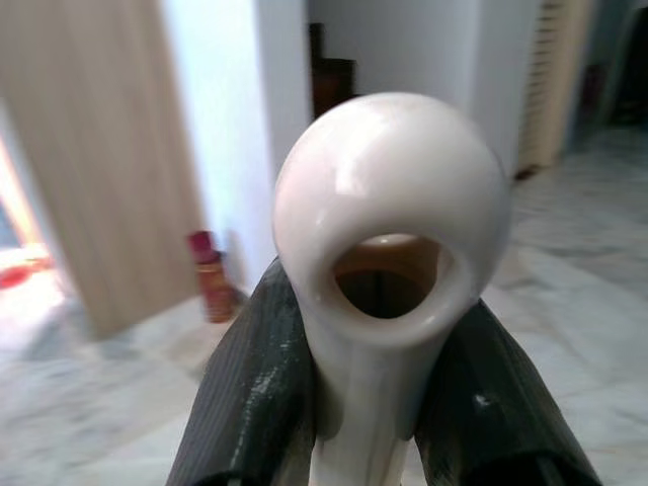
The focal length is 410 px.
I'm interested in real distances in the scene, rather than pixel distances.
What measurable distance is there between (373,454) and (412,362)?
0.029 m

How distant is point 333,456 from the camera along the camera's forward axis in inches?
3.20

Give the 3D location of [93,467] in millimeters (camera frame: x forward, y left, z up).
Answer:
(883, 512, -485)

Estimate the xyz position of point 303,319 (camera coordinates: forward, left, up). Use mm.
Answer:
(59, 4, -11)

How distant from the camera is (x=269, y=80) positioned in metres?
0.936

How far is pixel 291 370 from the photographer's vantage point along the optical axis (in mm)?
61

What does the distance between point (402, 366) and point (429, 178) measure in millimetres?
27

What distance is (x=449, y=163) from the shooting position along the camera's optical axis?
0.197 ft

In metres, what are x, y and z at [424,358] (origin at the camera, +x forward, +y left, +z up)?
(0.061, -0.014, -0.017)

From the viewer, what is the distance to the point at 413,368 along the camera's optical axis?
0.200ft

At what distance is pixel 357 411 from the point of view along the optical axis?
68 millimetres

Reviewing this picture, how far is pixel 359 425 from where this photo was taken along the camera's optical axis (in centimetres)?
7.0

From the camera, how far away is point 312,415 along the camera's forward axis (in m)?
0.065

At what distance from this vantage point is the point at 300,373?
0.201 feet

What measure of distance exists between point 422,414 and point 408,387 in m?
0.014
